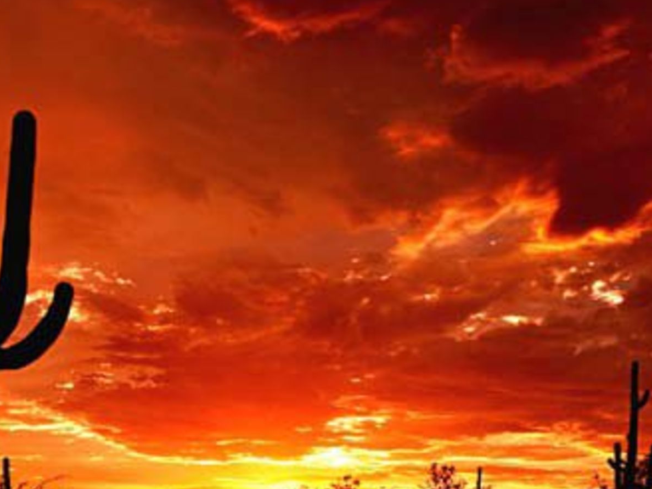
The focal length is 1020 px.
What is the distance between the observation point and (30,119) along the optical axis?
1029cm

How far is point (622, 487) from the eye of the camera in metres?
18.3

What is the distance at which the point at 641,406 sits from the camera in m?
27.1

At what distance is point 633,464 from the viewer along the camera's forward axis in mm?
24552

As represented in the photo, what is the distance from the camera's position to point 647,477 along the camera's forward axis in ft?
73.8

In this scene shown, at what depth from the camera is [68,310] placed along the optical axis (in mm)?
10684

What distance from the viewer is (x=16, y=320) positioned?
9.79 metres
